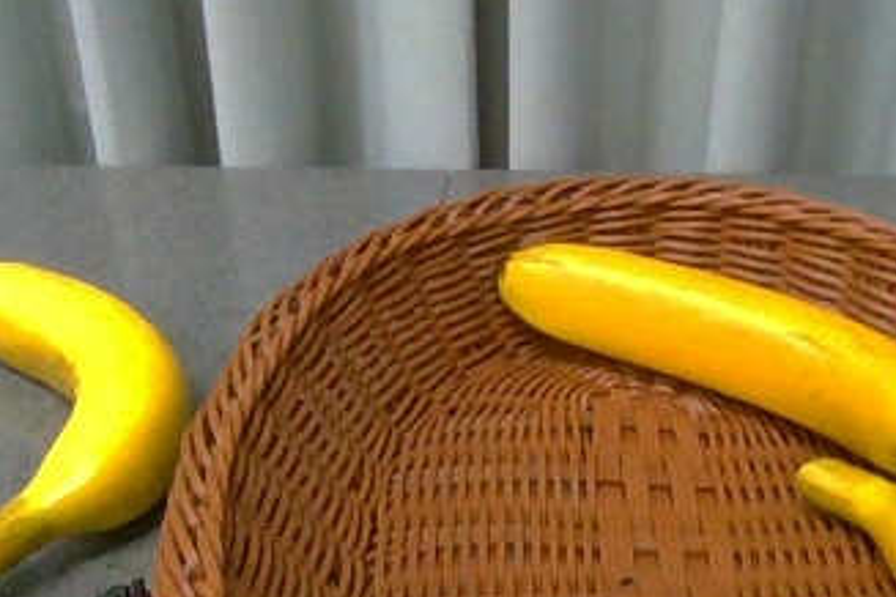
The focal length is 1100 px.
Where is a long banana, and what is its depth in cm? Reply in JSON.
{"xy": [738, 338], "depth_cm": 37.2}
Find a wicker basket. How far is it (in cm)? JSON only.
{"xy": [494, 584], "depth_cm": 31.9}
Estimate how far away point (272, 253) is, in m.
0.54
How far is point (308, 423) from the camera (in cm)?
33.6
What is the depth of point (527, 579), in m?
0.32
